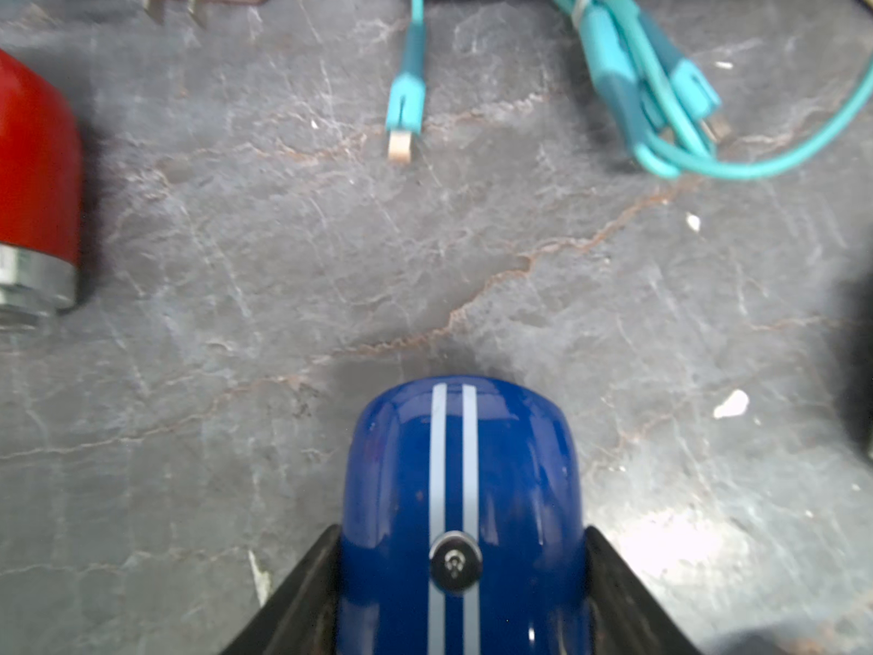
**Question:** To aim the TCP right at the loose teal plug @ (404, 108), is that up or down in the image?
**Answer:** up

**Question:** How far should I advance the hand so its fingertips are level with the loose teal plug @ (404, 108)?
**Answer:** roughly 70 mm

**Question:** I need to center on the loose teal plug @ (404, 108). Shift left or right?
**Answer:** left

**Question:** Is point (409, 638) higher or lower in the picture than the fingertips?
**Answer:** lower

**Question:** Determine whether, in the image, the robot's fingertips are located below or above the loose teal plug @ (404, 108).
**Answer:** below

